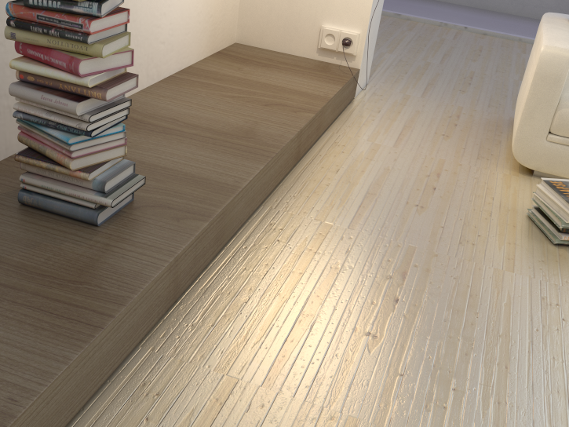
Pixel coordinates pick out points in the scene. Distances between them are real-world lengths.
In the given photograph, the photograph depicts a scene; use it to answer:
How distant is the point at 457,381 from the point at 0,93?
153 cm

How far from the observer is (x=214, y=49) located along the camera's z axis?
3582 mm

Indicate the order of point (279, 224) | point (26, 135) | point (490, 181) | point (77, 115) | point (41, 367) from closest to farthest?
1. point (41, 367)
2. point (77, 115)
3. point (26, 135)
4. point (279, 224)
5. point (490, 181)

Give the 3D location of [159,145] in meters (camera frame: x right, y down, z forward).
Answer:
(-0.43, -0.24, 2.41)

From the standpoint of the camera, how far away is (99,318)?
151cm

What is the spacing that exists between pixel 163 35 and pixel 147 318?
1651 mm

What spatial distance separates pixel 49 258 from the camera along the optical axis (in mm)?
1691

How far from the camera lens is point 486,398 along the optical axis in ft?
5.57

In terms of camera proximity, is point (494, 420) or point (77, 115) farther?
point (77, 115)

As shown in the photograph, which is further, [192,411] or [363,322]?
[363,322]

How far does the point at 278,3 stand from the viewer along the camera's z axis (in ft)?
12.1

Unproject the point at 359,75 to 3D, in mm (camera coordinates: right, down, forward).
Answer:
(402, -735, 3737)

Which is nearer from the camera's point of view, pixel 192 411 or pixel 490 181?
pixel 192 411

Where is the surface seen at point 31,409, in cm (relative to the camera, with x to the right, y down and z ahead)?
(-46, 36, 127)

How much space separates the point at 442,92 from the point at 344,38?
2.64 feet

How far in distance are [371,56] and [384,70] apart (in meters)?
0.48

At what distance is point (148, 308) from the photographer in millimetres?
1689

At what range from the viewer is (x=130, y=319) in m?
1.60

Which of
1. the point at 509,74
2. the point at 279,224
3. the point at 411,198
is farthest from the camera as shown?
the point at 509,74

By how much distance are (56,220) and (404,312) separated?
1.00m

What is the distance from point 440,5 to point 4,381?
20.5ft

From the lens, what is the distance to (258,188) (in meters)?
2.37

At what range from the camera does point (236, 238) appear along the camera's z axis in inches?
88.2
